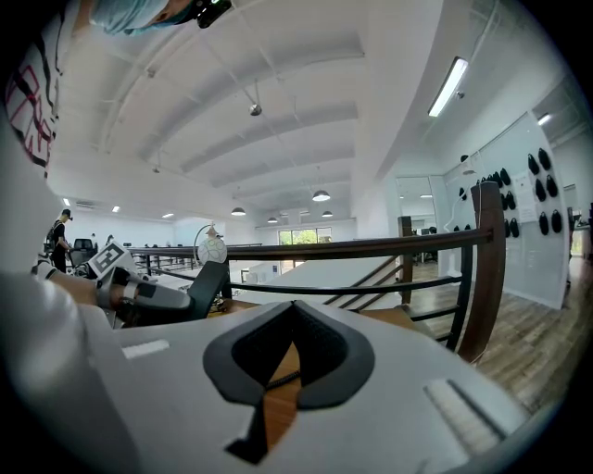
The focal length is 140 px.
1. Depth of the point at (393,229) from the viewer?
About 105.4 inches.
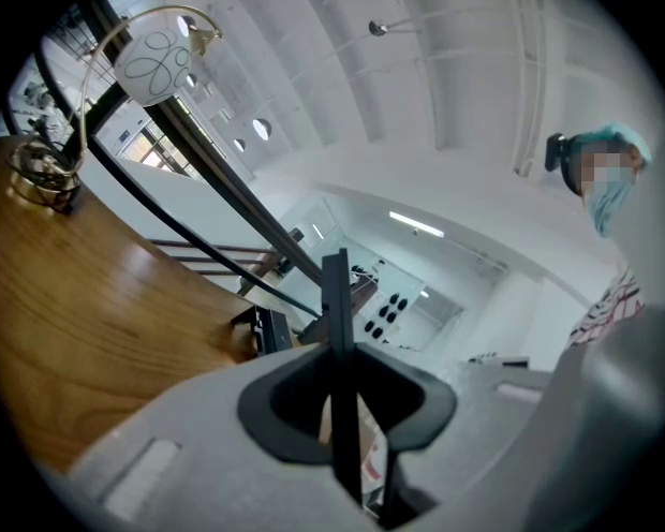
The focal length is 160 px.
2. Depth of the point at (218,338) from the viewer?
About 12.0 inches.
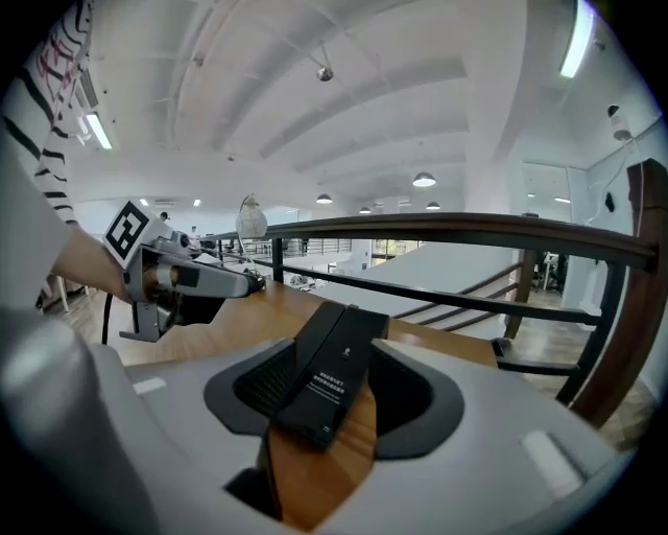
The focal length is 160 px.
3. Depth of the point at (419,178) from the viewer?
About 122.2 inches.
